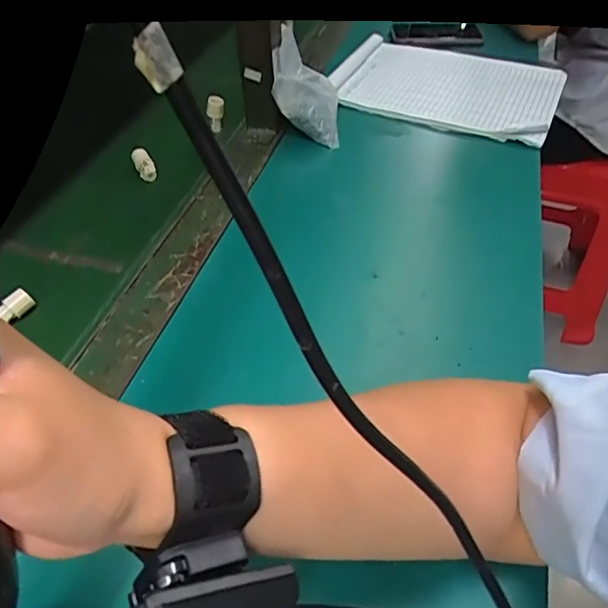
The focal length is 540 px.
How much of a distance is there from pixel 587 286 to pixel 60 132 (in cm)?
116.3

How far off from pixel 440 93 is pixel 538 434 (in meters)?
0.586

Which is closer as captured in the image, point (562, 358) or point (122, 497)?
point (122, 497)

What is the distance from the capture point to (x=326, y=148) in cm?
65.1

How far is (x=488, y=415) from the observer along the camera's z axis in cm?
29.2

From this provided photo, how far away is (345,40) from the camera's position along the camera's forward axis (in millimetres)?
831

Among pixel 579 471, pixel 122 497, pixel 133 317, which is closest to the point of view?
pixel 122 497

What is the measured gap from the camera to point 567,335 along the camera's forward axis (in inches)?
54.92

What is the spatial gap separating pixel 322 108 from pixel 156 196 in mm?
221

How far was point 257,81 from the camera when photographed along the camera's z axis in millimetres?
613

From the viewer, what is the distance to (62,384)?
17.5 centimetres

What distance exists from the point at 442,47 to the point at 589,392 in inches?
26.90

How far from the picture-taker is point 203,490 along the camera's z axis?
0.192 meters

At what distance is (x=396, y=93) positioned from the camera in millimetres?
776

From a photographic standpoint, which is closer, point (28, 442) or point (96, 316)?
point (28, 442)

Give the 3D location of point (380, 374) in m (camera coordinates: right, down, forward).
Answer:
(0.191, 0.176, 1.362)

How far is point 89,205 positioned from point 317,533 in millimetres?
498

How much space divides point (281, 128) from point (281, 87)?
0.165 ft

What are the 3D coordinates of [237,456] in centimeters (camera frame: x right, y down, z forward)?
(-2.5, 5.8, 20.6)

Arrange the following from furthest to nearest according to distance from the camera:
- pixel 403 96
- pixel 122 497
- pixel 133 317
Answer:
1. pixel 403 96
2. pixel 133 317
3. pixel 122 497

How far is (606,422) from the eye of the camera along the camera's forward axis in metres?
0.237

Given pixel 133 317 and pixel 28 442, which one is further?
pixel 133 317

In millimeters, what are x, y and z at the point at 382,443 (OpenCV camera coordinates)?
(28, 50, 194)
